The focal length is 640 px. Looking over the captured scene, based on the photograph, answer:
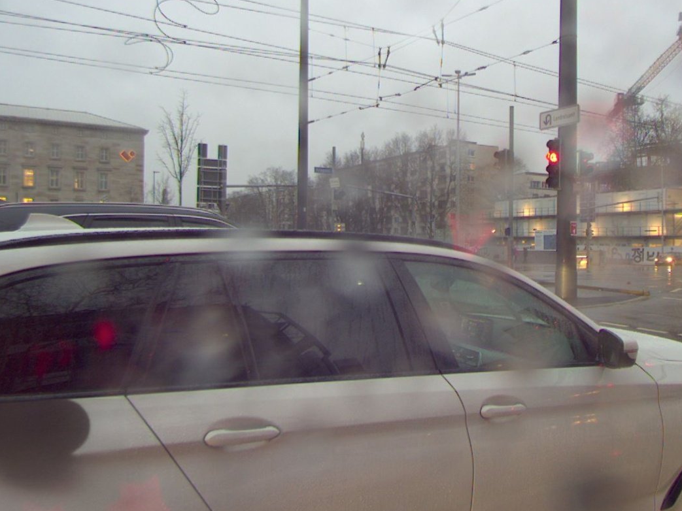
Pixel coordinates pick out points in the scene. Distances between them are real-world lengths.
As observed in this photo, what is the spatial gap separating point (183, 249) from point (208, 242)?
0.10 meters

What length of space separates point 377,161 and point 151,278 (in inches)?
852

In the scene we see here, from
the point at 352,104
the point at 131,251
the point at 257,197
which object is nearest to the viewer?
the point at 131,251

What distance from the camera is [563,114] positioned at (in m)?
14.3

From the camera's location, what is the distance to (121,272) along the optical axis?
1984 millimetres

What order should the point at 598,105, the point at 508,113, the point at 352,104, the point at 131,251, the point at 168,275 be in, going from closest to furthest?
1. the point at 131,251
2. the point at 168,275
3. the point at 598,105
4. the point at 508,113
5. the point at 352,104

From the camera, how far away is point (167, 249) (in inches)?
79.8

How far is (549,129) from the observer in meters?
14.5

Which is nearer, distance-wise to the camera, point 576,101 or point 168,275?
point 168,275

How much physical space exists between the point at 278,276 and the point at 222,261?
0.70ft

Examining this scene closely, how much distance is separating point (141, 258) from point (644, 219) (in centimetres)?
8165

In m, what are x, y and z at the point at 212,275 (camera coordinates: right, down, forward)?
(-0.42, 0.06, 2.16)

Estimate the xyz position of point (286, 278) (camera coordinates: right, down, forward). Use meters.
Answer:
(-0.19, 0.08, 2.25)

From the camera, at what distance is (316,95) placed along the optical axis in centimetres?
2298

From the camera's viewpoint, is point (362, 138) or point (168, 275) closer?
point (168, 275)

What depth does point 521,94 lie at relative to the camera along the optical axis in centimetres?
1464

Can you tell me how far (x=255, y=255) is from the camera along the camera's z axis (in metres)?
2.19

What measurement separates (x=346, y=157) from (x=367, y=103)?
6.61 feet

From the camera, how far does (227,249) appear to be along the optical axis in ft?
6.96

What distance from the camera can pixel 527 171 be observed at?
49.2ft

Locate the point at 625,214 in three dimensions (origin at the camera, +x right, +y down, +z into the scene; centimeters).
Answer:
(3480, -483, 7720)

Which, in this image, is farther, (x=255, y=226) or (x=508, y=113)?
(x=508, y=113)

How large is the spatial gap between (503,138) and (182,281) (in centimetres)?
1389
